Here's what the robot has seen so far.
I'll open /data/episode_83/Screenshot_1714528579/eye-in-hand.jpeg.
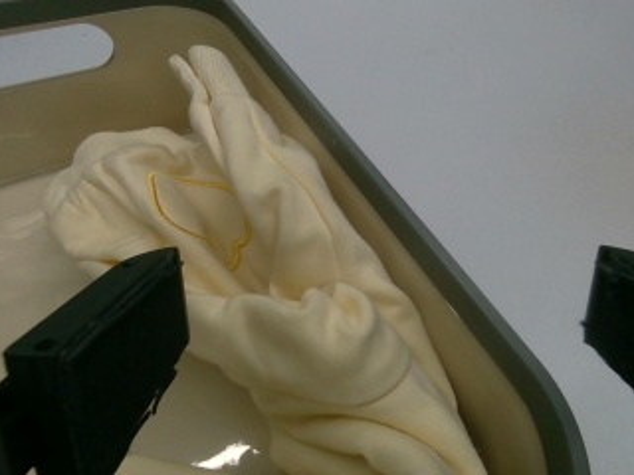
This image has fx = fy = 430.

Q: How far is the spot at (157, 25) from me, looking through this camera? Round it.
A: 22 centimetres
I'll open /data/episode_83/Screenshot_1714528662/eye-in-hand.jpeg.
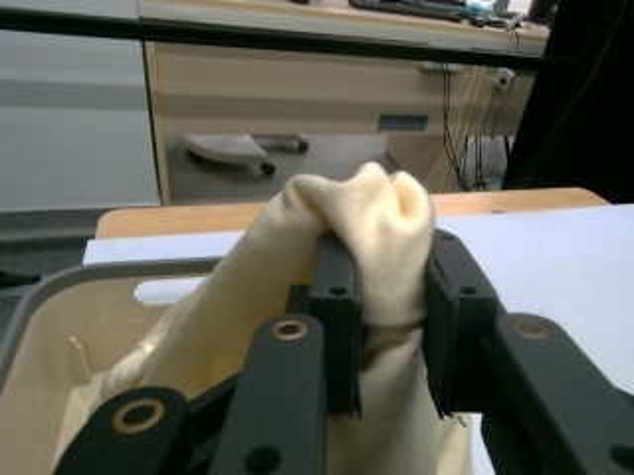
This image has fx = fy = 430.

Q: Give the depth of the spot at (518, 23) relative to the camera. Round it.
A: 175 centimetres
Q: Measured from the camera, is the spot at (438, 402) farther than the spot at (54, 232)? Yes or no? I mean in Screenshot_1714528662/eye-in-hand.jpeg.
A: No
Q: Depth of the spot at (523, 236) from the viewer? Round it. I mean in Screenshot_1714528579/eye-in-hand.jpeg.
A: 24 centimetres
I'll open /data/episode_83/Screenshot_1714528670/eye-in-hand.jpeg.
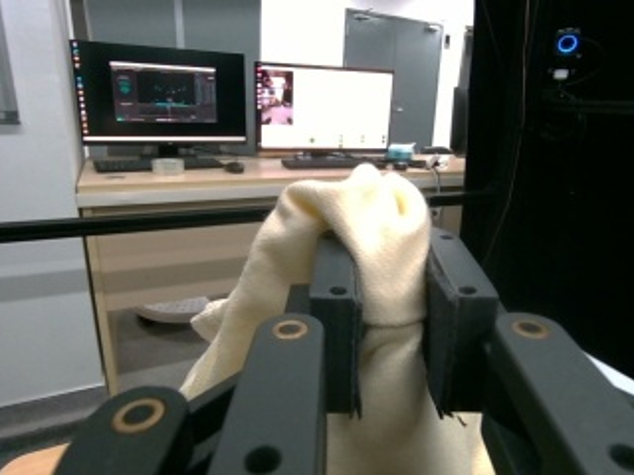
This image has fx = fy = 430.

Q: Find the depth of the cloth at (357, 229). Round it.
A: 9 centimetres
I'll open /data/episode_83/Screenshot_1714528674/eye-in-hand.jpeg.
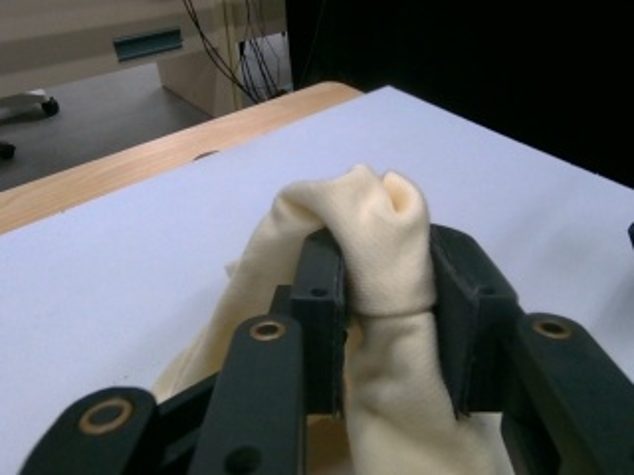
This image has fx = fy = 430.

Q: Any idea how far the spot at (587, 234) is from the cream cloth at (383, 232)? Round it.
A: 32 centimetres
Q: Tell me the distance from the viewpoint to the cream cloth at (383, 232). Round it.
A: 9 centimetres
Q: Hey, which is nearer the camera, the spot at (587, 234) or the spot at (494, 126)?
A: The spot at (587, 234)
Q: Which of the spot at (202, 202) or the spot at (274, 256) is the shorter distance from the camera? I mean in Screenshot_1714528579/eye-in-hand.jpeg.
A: The spot at (274, 256)
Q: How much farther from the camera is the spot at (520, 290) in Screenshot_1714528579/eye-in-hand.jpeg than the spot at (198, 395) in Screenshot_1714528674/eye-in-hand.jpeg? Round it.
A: 16 centimetres
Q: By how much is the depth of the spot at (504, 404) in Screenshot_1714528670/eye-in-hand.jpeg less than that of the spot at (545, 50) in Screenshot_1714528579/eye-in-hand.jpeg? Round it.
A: 29 centimetres
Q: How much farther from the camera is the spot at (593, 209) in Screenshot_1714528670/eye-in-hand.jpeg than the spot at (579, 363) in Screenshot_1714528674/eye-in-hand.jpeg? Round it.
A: 137 centimetres
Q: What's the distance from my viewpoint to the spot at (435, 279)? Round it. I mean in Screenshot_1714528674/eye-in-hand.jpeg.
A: 9 centimetres
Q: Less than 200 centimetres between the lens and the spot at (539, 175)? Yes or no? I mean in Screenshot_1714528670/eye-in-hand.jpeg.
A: Yes
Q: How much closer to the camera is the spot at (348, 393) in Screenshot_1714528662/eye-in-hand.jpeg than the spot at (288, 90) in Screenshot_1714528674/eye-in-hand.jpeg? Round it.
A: 172 centimetres
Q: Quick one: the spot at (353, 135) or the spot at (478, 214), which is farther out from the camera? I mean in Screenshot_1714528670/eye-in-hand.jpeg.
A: The spot at (353, 135)
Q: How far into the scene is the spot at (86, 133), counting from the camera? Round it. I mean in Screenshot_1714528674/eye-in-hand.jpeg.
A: 169 centimetres
